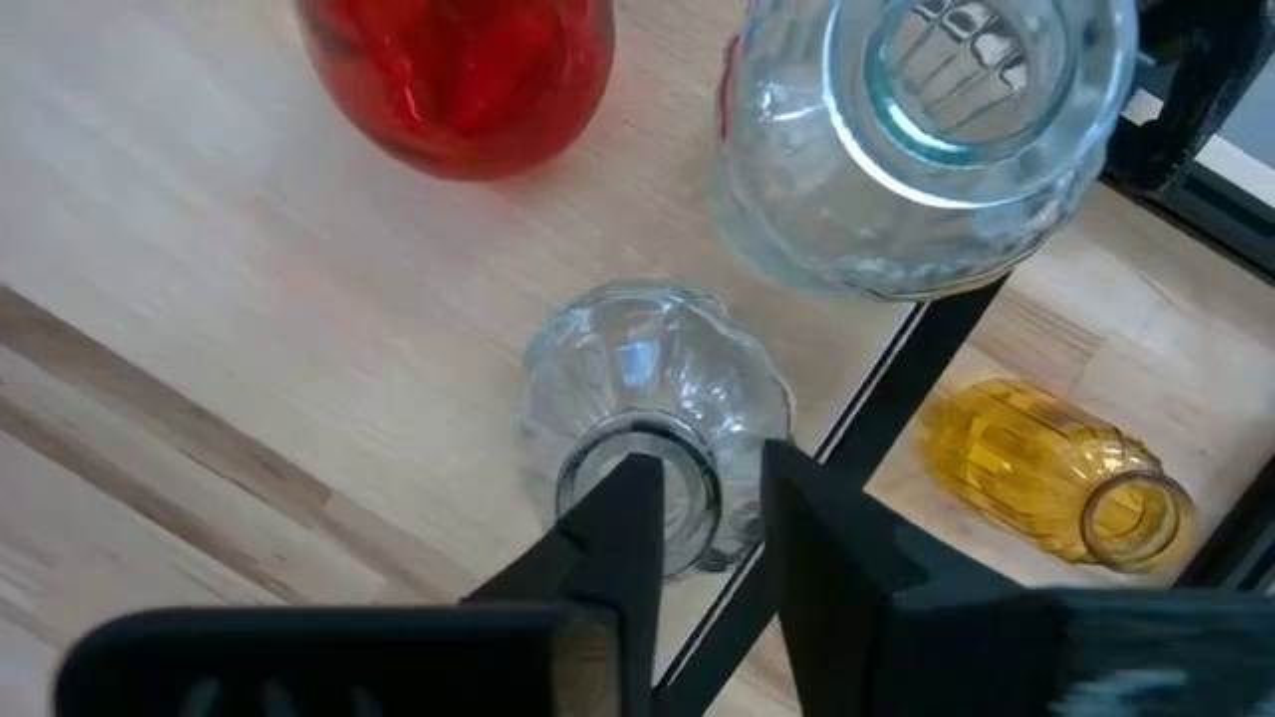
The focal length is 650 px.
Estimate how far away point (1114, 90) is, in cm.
7.8
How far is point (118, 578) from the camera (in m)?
0.362
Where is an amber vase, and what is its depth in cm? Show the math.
Location: (1056, 478)
Edges: (1024, 535), (1092, 417)
Apparent span = √((1092 − 1024)² + (535 − 417)²) = 136 px
Actual span ≈ 5.1 cm
Distance from the camera = focal length × actual span / apparent span = 650 × 5.1 / 136 = 24.4 cm
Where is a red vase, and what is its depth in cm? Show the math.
Location: (463, 72)
Edges: (327, 90), (604, 90)
Apparent span = 604 − 327 = 277 px
Actual span ≈ 6.2 cm
Distance from the camera = focal length × actual span / apparent span = 650 × 6.2 / 277 = 14.5 cm
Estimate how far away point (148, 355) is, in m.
0.192
